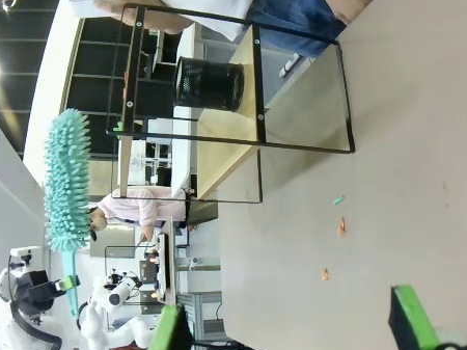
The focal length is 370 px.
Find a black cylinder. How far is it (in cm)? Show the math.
Pixel: (207, 84)
Edge pixels: (206, 108), (212, 62)
Apparent size = √((212 − 206)² + (108 − 62)²) = 46 px
Actual size ≈ 7.5 cm
Depth = focal length × actual size / apparent size = 370 × 7.5 / 46 = 60.3 cm
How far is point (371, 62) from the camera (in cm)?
53.0
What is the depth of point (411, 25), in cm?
44.6
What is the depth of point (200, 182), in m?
0.832
